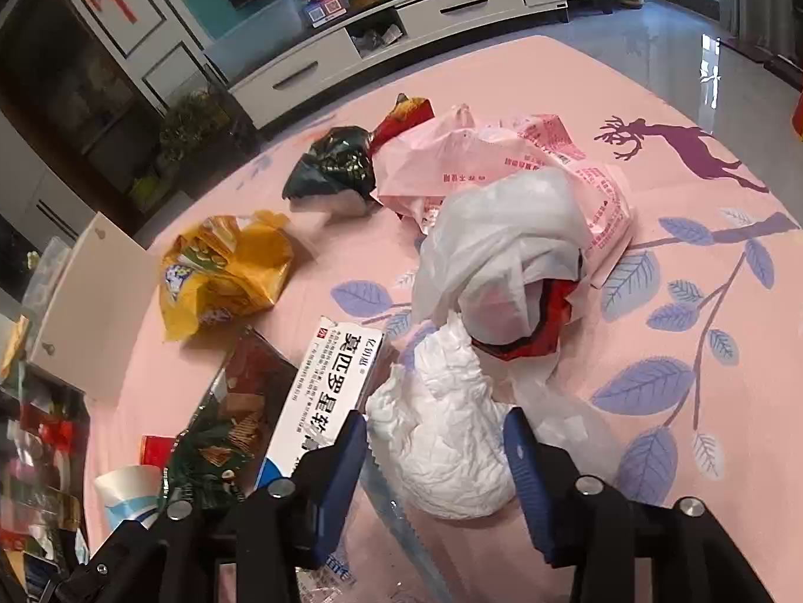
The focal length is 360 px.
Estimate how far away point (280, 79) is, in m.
1.294
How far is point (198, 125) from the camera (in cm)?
137.7
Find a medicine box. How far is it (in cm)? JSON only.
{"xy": [331, 392], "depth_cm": 16.2}
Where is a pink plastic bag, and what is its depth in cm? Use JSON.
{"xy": [501, 163], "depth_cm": 16.3}
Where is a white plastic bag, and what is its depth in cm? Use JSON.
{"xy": [501, 245], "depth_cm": 11.6}
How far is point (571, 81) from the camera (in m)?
0.262
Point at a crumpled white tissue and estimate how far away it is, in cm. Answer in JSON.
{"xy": [449, 439], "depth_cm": 11.8}
